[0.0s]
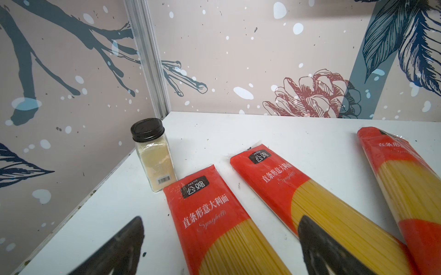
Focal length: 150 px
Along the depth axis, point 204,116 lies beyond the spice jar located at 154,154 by 9.8 inches.
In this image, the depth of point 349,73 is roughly 16.0 inches.
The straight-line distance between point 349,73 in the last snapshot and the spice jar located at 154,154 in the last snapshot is 19.9 inches.
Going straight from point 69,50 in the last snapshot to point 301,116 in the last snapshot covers 22.1 inches.
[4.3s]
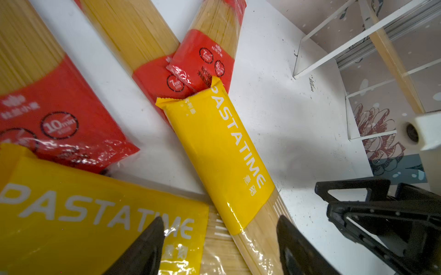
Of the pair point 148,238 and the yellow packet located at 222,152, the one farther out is the yellow packet located at 222,152.
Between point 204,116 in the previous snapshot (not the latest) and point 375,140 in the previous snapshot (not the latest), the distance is 15.2 inches.
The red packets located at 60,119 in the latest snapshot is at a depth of 4.7 inches.
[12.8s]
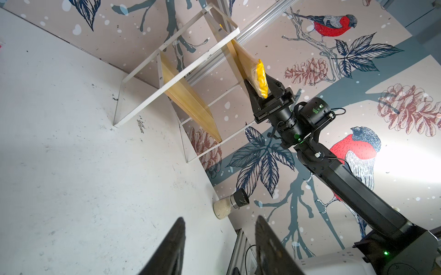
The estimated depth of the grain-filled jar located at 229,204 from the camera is 23.0 inches.
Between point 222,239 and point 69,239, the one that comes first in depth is point 69,239.
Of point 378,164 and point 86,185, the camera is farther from point 378,164.
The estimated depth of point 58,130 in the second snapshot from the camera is 4.6 inches.
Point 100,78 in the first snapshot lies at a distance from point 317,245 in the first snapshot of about 16.7 inches.
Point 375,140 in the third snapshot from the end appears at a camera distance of 11.3 inches.
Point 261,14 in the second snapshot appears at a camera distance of 16.4 inches.
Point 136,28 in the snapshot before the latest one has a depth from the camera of 6.8 inches.
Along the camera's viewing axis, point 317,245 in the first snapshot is 3.0 inches out.
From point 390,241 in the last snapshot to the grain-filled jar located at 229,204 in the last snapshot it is 16.3 inches.
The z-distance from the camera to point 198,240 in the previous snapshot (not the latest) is 5.8 inches.
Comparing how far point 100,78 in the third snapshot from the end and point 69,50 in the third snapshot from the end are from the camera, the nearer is point 69,50 in the third snapshot from the end.
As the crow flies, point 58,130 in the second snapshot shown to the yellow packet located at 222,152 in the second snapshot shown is 5.4 inches.
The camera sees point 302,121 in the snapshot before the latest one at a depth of 14.6 inches.
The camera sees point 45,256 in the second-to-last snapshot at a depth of 3.6 inches.
